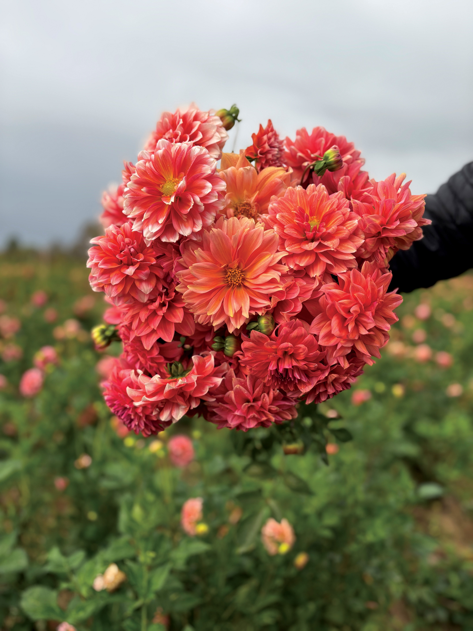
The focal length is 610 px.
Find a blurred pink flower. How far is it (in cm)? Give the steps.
Position in the image: (191, 514)
Opposite edges: (187, 534), (195, 497)
Span in pixels = √((195 − 187)² + (534 − 497)²) = 38 px
Physical span ≈ 7.7 cm
Distance from the camera = focal length × physical span ÷ span in pixels = 610 × 7.7 ÷ 38 = 123.6 cm
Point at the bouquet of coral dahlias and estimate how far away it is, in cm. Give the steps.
Position in the image: (243, 271)
Opposite edges: (105, 392), (362, 170)
Span in pixels = √((362 − 105)² + (392 − 170)²) = 340 px
Physical span ≈ 40.0 cm
Distance from the camera = focal length × physical span ÷ span in pixels = 610 × 40.0 ÷ 340 = 71.8 cm
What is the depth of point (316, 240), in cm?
69.9
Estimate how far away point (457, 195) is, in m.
1.040
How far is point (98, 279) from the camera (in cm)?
72.5
